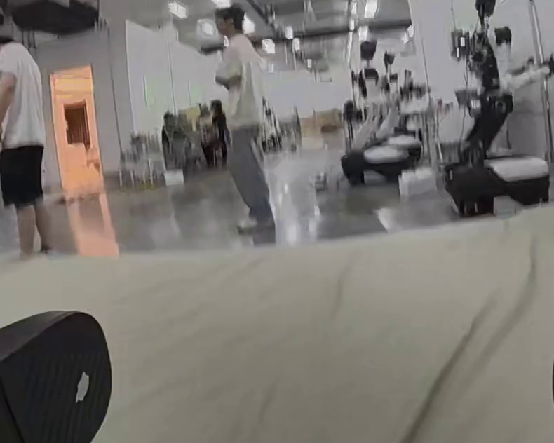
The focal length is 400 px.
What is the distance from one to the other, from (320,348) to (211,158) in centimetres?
695.1

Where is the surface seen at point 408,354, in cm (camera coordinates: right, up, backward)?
(17.0, -18.6, -50.9)

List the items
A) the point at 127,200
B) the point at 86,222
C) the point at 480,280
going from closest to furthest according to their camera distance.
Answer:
the point at 480,280 → the point at 86,222 → the point at 127,200

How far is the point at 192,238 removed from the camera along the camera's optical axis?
10.046 ft

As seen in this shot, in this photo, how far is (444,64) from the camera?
5.38 metres

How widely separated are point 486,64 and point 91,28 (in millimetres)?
7390

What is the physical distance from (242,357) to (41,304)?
525 millimetres

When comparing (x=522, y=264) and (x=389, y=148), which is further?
(x=389, y=148)

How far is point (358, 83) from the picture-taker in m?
3.90

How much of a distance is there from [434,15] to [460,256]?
588.9cm

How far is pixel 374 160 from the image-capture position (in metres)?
3.92

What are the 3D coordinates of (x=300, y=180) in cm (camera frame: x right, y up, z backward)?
(29.1, 50.9, -496.6)

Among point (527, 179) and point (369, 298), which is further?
point (527, 179)

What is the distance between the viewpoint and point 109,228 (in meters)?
3.66

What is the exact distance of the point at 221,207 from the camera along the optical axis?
409.7cm

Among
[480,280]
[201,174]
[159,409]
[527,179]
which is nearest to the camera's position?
[159,409]

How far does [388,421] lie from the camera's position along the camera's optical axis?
1.295ft

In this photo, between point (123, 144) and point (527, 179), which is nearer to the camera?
point (527, 179)

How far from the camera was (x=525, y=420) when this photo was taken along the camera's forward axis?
0.33 metres

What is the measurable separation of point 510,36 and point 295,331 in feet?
7.52

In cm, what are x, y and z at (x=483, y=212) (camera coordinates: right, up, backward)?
(130.4, 1.7, -232.3)

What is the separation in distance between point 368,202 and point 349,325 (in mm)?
2875

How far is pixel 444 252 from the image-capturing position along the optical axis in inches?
32.84
